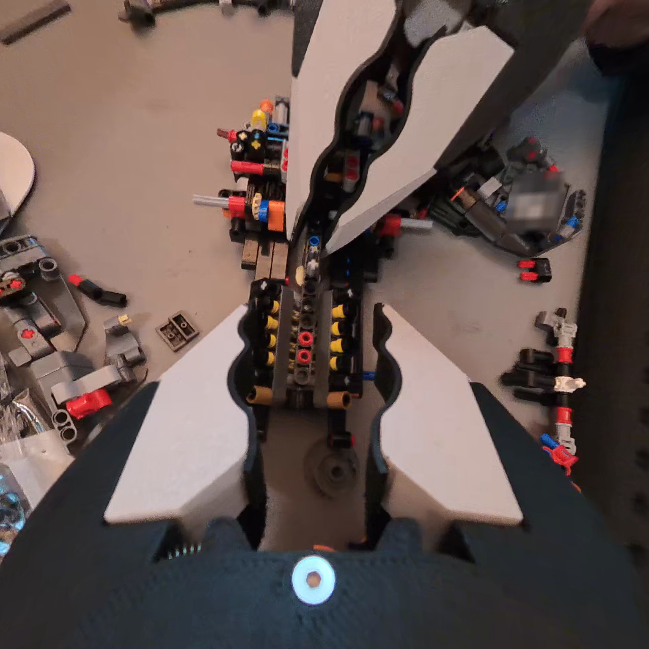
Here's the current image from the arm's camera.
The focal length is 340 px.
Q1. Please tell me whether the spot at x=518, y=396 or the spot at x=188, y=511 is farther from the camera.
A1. The spot at x=518, y=396 is the farther one.

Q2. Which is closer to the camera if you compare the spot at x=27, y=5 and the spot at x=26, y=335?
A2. Should be the spot at x=26, y=335.

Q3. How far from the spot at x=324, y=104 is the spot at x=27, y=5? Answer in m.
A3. roughly 0.250 m

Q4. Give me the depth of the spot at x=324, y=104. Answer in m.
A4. I'd estimate 0.136 m.

